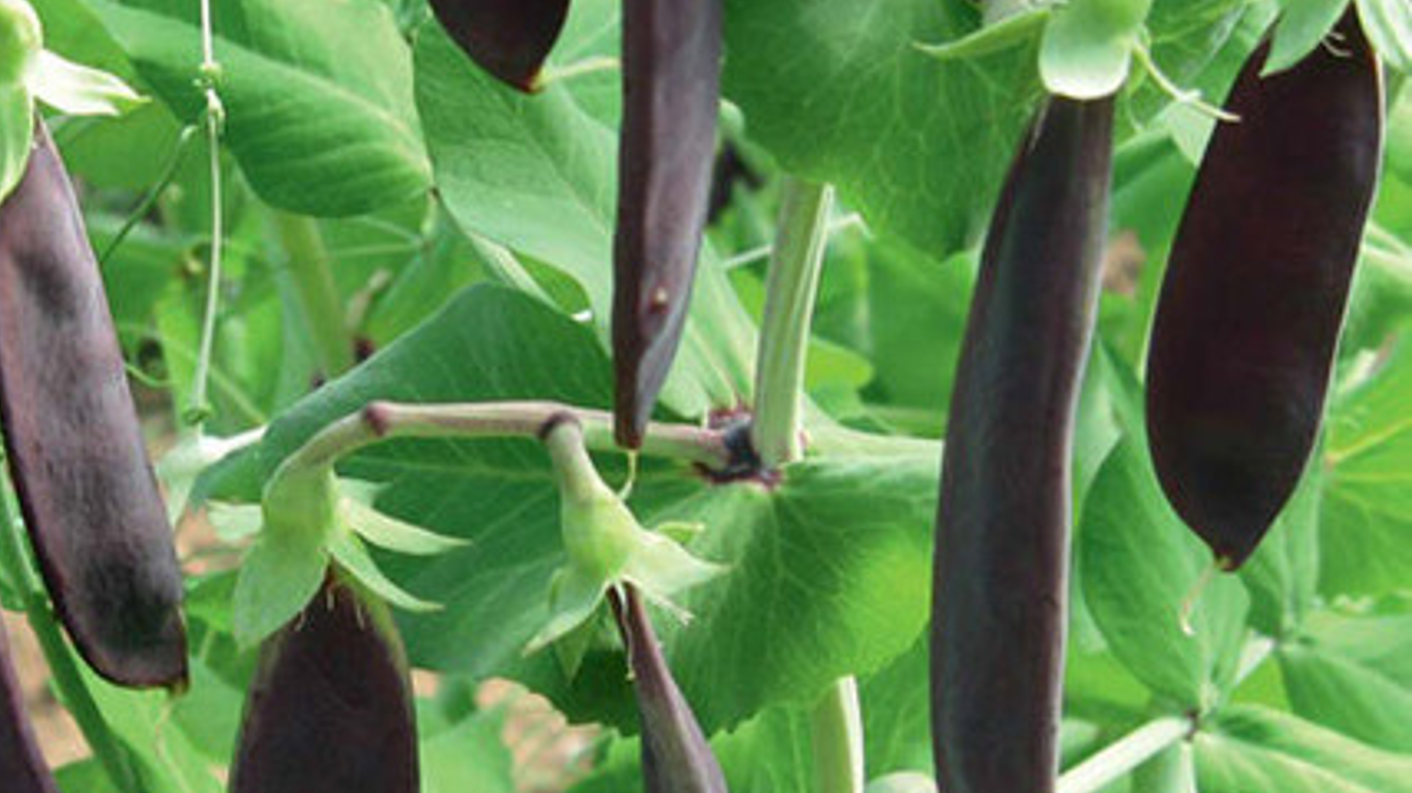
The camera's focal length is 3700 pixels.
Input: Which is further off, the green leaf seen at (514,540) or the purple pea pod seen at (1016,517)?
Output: the green leaf
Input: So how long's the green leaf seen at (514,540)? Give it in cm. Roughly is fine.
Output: 7 centimeters
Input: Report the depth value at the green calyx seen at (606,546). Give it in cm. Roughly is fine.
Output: 33 centimeters
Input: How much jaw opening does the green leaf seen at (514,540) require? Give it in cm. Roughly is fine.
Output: 4 centimeters
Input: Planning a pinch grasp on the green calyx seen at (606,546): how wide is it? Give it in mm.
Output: 16 millimeters
